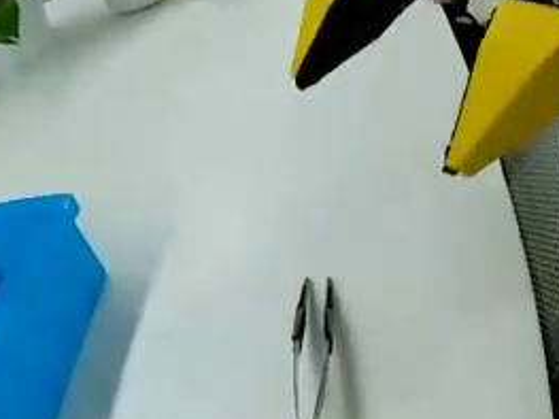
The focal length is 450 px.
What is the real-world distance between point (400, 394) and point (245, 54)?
0.35 m

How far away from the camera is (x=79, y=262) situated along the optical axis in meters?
0.21

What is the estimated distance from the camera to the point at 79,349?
20.2cm

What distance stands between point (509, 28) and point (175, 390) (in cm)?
18.1

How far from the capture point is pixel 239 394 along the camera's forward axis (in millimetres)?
174

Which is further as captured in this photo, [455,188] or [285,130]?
[285,130]

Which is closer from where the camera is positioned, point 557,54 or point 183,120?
point 557,54

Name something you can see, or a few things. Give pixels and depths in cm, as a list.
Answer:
- thin metal tweezers [313,371]: 17.6 cm

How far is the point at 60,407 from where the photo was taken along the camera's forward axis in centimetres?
18.1

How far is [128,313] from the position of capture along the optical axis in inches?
8.49

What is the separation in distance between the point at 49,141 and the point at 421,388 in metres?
0.37

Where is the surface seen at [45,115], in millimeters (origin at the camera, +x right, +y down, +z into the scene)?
(-245, -106, 423)

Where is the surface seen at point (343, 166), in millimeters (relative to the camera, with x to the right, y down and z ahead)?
(38, -26, 267)

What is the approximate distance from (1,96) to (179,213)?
0.45 meters

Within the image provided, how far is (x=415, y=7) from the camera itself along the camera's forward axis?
17.87 inches

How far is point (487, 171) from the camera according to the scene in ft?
0.81

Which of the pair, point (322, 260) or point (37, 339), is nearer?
point (37, 339)

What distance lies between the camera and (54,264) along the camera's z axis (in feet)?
0.63
